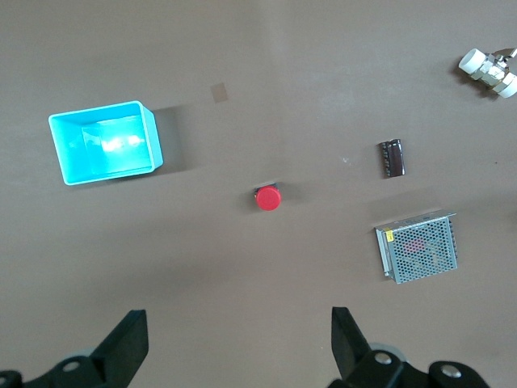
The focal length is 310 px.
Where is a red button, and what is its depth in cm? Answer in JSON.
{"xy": [267, 198], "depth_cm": 48.9}
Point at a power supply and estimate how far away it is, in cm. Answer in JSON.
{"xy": [418, 246], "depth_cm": 54.1}
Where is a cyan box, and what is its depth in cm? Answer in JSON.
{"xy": [105, 144], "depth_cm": 54.5}
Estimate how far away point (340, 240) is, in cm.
57.3
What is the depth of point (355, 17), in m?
0.515
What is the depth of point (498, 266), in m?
0.581
